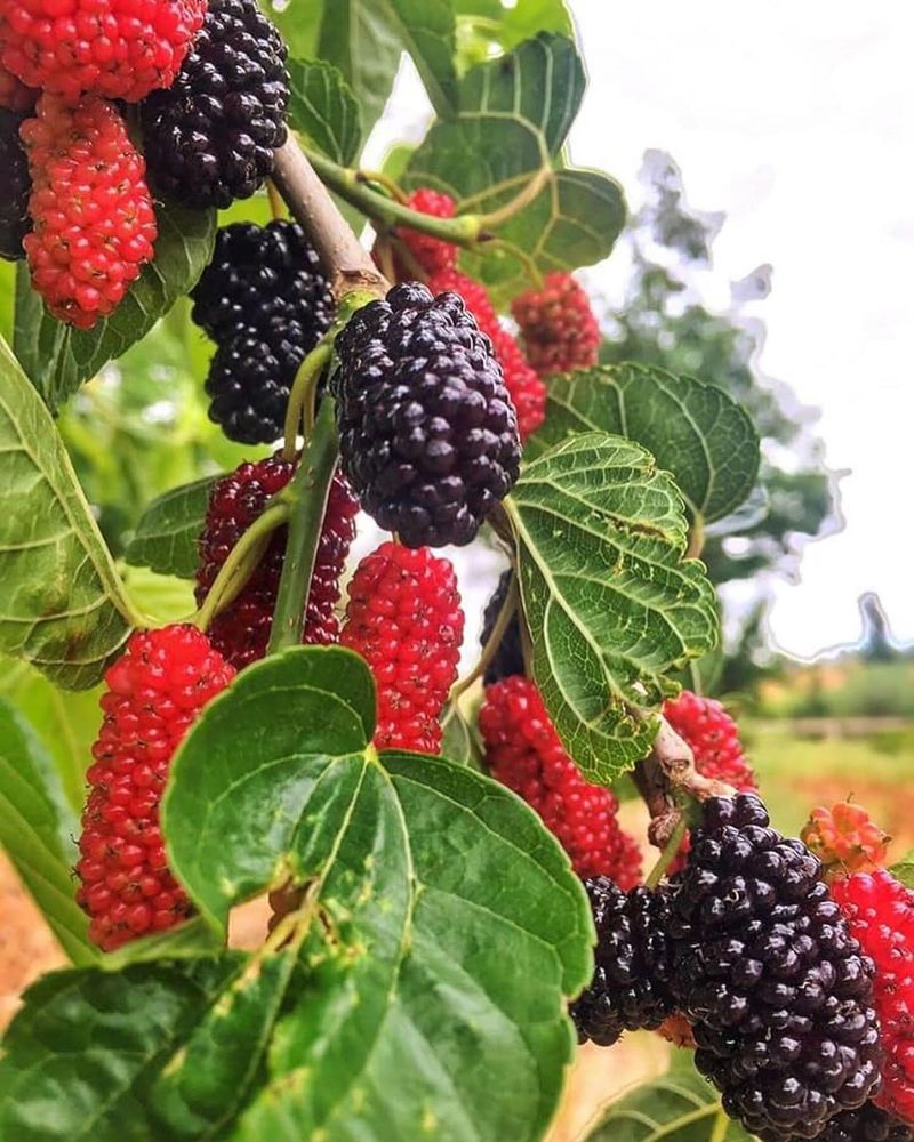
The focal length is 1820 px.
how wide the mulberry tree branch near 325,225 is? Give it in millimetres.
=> 4
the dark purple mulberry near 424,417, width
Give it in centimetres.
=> 1.6
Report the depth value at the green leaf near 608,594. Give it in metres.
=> 0.194
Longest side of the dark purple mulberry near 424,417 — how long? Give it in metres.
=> 0.025
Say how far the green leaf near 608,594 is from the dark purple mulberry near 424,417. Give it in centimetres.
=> 3.4
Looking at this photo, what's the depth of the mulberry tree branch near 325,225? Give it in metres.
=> 0.203
